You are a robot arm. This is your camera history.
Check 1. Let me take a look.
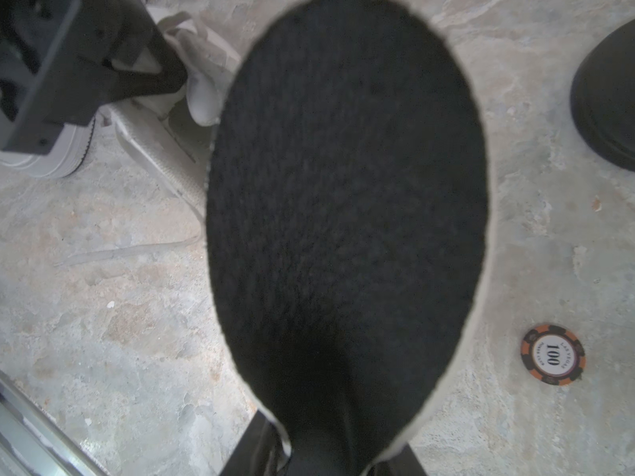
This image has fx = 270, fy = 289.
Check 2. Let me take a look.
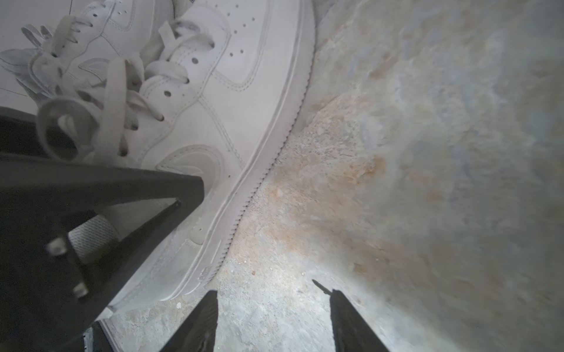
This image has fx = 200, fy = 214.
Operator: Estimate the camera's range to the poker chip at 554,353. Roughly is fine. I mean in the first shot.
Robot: 19 centimetres
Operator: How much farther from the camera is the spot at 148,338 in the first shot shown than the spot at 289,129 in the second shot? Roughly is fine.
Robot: 11 centimetres
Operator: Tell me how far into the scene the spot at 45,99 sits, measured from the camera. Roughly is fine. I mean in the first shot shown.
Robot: 11 centimetres
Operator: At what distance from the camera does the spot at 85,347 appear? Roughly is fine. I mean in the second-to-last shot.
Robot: 28 centimetres
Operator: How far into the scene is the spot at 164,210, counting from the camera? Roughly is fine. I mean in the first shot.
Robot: 29 centimetres
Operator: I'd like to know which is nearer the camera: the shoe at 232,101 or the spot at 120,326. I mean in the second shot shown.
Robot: the shoe at 232,101
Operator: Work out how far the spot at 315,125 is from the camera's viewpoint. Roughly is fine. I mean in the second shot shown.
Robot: 15 centimetres
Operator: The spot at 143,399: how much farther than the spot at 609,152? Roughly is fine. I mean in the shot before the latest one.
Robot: 5 centimetres
